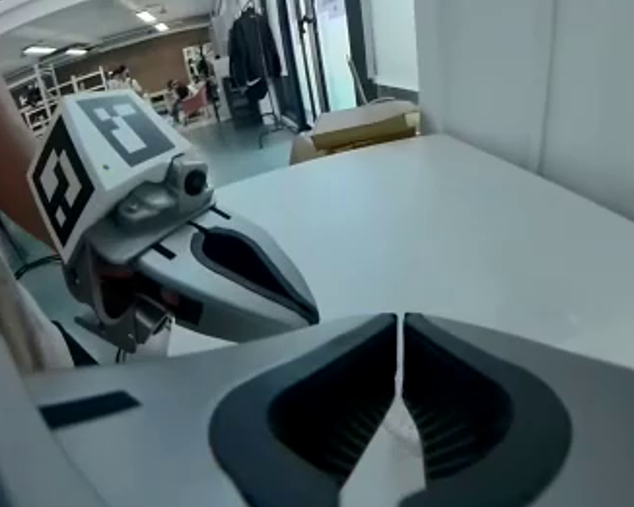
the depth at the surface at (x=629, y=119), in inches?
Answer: Around 9.5 in.
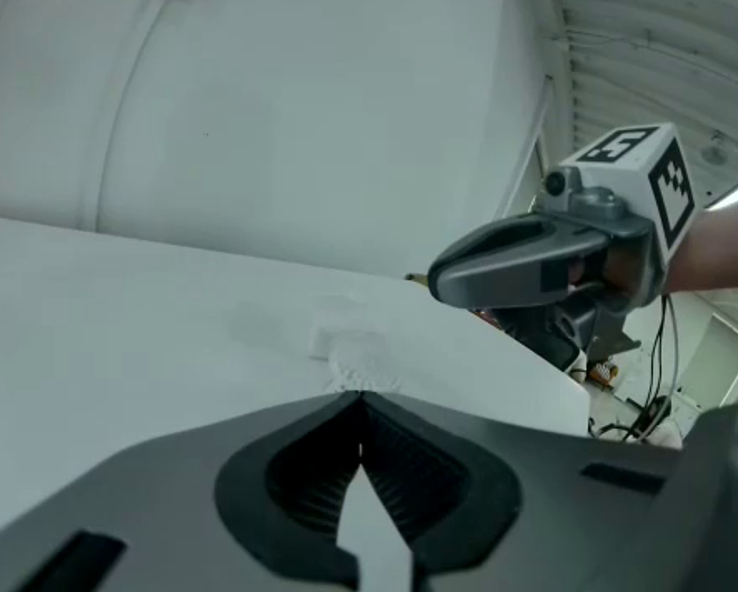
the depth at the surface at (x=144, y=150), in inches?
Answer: Around 12.0 in.
